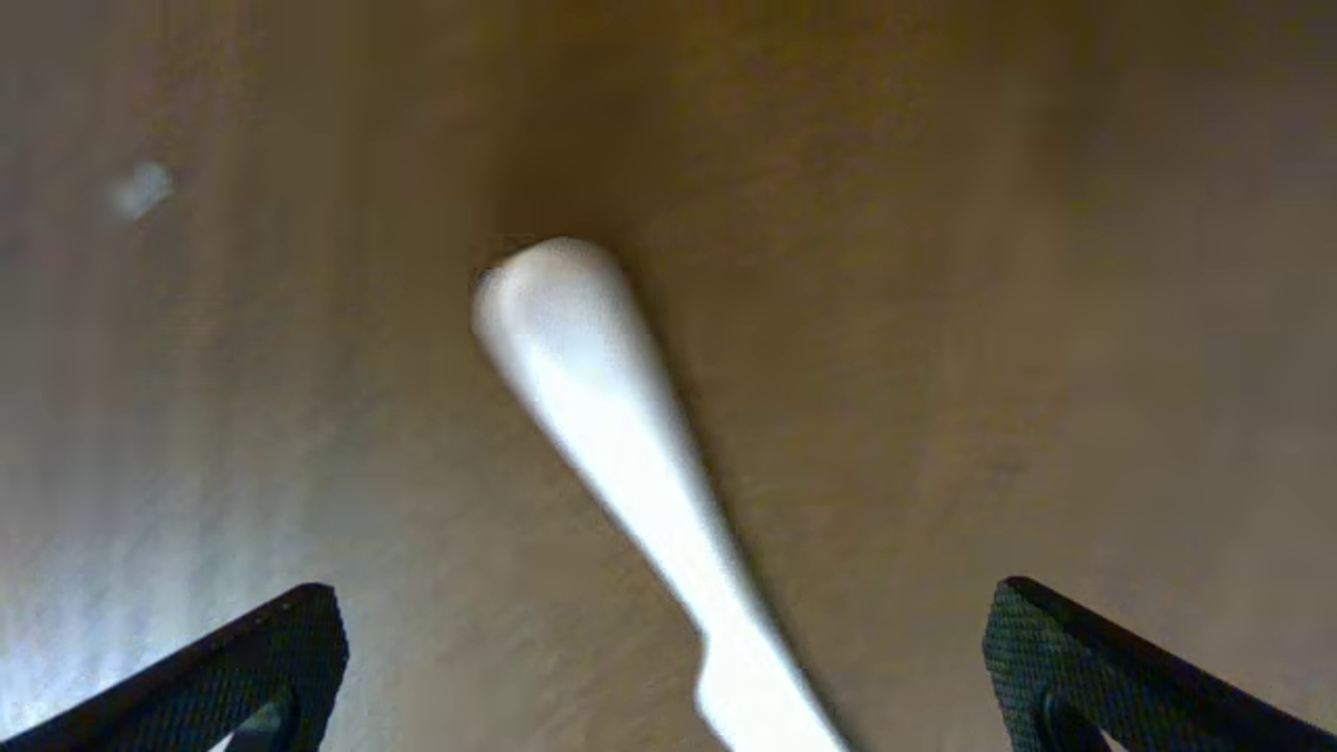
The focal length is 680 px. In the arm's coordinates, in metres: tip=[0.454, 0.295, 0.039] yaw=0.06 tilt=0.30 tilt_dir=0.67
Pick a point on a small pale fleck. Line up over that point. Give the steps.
Small pale fleck: at (141, 191)
Where the gripper would land: (611, 482)
Gap right in the image ≈ -0.074 m
Gap up in the image ≈ 0.057 m
Image right, in the arm's axes = (cos(yaw), sin(yaw)) = (cos(0.06), sin(0.06)) = (0.998, 0.060)
Image up, in the arm's axes = (-sin(yaw), cos(yaw)) = (-0.060, 0.998)
Move = gap right × image right + gap up × image up = -0.074 × (0.998, 0.060) + 0.057 × (-0.060, 0.998) = (-0.077, 0.052) m
Target = tip + move = (0.454, 0.295) + (-0.077, 0.052) = (0.377, 0.347) m
Length of the move = √((-0.077)² + 0.052²) = 0.093 m
Lined up to begin with (within 0.02 m)? 0.093 ≥ 0.02, so no
